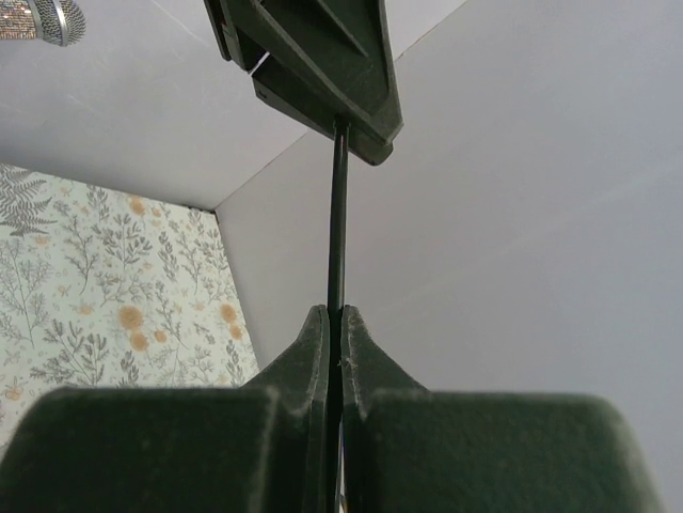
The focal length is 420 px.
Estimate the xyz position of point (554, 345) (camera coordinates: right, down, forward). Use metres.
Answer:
(0.293, 0.116, 0.574)

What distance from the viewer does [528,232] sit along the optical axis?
60.3 centimetres

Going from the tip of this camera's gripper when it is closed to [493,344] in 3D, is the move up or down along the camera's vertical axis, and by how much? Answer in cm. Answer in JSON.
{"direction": "down", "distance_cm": 10.4}

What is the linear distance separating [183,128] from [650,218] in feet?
2.30

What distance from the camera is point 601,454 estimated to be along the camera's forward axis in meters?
0.03

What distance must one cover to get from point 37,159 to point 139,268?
22.4 cm

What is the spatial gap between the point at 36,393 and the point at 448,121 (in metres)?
0.69

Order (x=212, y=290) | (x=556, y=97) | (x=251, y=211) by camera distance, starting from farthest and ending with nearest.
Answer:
(x=251, y=211) → (x=212, y=290) → (x=556, y=97)

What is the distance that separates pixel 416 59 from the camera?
711 millimetres

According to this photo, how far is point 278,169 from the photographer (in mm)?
856

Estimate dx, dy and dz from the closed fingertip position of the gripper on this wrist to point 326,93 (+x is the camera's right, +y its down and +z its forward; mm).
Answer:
(-5, -86, 17)

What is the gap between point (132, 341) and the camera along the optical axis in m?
0.63

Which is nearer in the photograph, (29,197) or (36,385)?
(36,385)

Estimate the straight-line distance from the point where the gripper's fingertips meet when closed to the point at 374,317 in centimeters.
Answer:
58.0

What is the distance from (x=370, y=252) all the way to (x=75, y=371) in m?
0.47

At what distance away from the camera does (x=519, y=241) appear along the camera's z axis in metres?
0.61

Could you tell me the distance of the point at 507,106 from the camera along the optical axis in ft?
2.07

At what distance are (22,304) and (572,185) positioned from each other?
75.0 centimetres

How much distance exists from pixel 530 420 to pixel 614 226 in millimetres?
623

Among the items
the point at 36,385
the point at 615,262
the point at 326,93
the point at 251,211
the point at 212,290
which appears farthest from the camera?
the point at 251,211

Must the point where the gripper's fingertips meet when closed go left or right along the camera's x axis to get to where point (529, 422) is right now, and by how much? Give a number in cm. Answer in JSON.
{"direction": "right", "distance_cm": 1.6}

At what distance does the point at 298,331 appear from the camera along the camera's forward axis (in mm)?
799

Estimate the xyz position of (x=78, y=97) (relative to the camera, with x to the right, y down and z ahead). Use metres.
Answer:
(-0.369, -0.229, 0.581)

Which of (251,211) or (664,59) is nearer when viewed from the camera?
(664,59)

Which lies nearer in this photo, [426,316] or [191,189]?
[426,316]

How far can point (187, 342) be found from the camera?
71.0 cm

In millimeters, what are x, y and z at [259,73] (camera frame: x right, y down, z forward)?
(-39, -90, 201)
